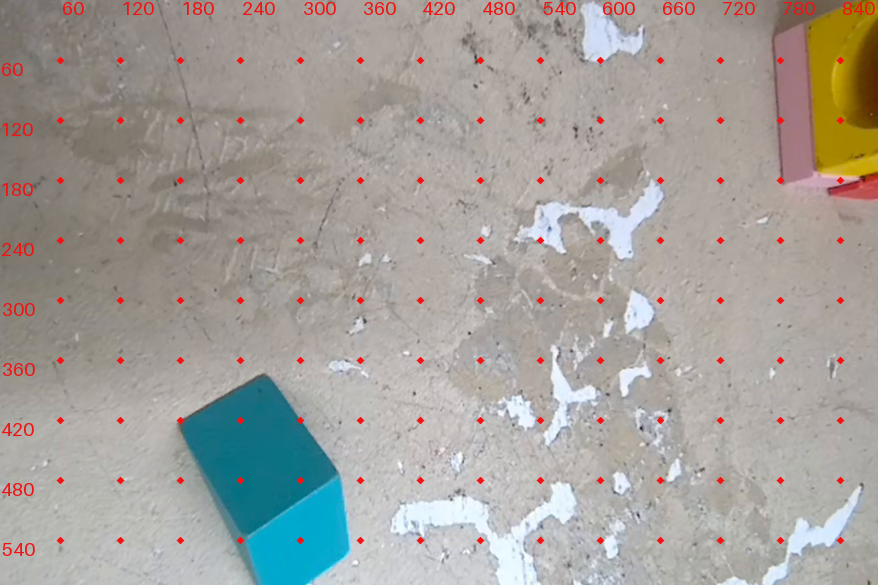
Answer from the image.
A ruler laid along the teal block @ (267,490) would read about 0.056 metres.
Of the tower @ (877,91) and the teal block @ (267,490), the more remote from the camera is the tower.
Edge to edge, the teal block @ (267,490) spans 0.031 metres.
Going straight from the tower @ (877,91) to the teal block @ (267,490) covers 0.270 metres.
